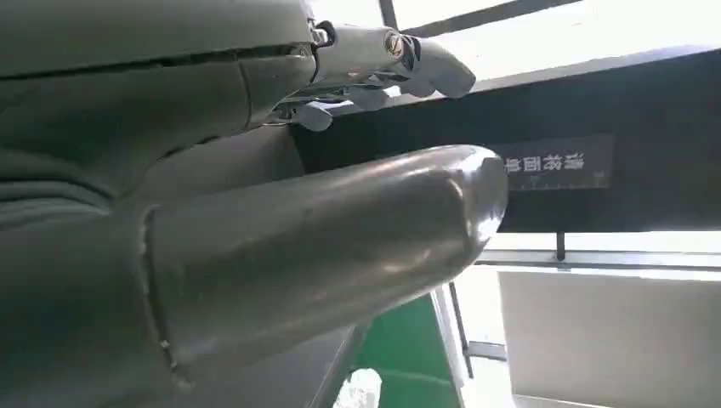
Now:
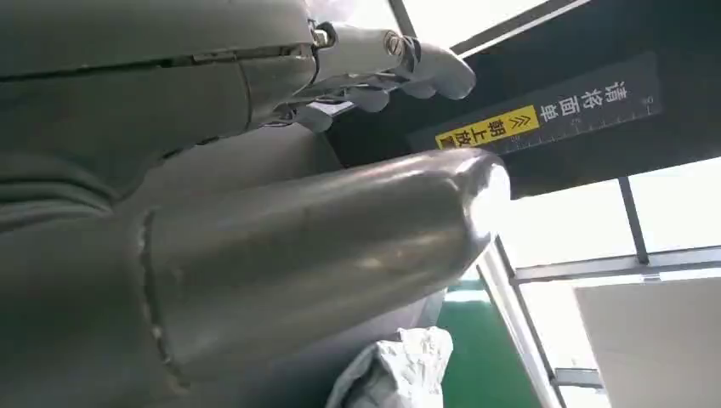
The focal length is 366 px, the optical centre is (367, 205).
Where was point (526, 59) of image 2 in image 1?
[501, 112]
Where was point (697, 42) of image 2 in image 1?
[649, 134]
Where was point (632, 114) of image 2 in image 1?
[583, 183]
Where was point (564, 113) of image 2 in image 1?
[526, 169]
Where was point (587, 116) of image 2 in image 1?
[545, 176]
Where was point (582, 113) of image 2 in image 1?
[542, 172]
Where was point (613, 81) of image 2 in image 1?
[574, 150]
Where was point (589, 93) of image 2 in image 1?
[551, 157]
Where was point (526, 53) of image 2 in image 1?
[502, 107]
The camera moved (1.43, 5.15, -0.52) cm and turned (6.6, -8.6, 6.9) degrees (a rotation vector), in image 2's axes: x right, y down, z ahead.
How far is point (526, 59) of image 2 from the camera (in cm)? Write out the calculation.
In image 1: (501, 112)
Lens distortion: small
Corrected for the turn = (501, 112) rotated by (-6.6, 8.6, -6.9) degrees = (552, 132)
Parallax in y = 132 − 59 = 73 px
Pixels from centre = 132 − 205 = -73 px
Depth = (focal length × move down − pixels from centre × move ahead) ÷ parallax = (366 × 5.15 − (-73) × (-0.52)) ÷ 73 = (1884.9 − 37.96) ÷ 73 = 1846.94 ÷ 73 = 25.3 cm
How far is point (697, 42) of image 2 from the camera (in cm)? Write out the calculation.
In image 1: (649, 134)
Lens distortion: small
Corrected for the turn = (649, 134) rotated by (-6.6, 8.6, -6.9) degrees = (730, 130)
Parallax in y = 130 − 42 = 88 px
Pixels from centre = 130 − 205 = -75 px
Depth = (focal length × move down − pixels from centre × move ahead) ÷ parallax = (366 × 5.15 − (-75) × (-0.52)) ÷ 88 = (1884.9 − 39) ÷ 88 = 1845.9 ÷ 88 = 21.0 cm
